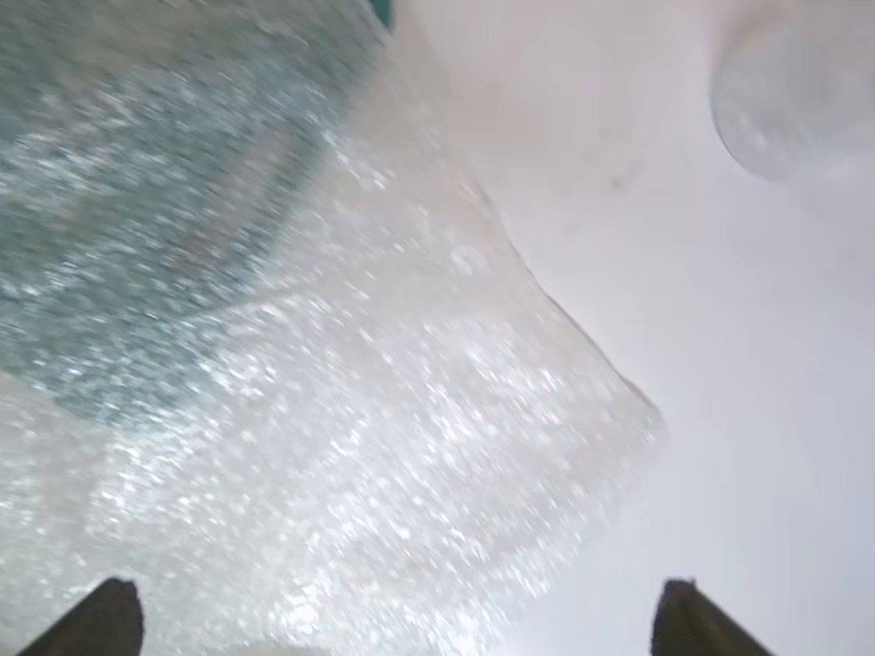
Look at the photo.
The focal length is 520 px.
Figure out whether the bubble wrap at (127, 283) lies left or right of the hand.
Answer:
left
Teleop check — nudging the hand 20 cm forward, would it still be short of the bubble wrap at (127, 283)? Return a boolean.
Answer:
false
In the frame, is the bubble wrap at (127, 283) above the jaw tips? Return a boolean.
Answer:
true
